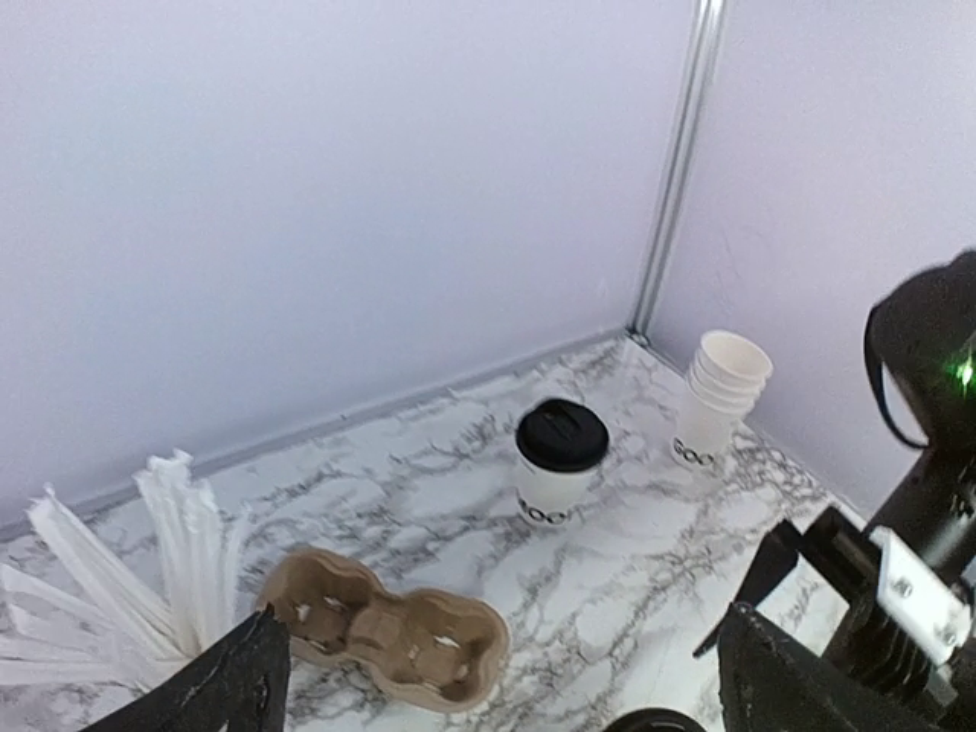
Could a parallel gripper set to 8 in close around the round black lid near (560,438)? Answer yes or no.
yes
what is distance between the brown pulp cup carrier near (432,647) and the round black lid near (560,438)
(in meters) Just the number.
0.222
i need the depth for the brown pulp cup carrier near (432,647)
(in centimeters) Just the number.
40.7
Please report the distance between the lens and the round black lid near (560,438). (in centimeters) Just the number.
46.6
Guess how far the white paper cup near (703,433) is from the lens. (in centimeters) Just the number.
57.4
